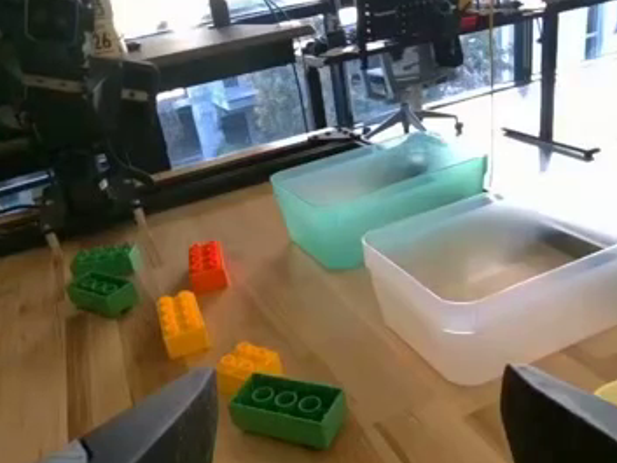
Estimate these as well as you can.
**Question:** If pixels are streamed from the bottom row upward, does the yellow block at (179, 310) arrive before the green brick at (291, 411)? Return JSON.
**Answer:** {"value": "no"}

**Question:** Suppose a calibration error shifted a marker from the green brick at (291, 411) to the yellow block at (179, 310). In which direction is the shift, left or right? Return JSON.
**Answer:** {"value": "left"}

**Question:** If a vertical line is drawn on the image halfway between the yellow block at (179, 310) and the green brick at (291, 411), is the yellow block at (179, 310) to its right or left? Return JSON.
**Answer:** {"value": "left"}

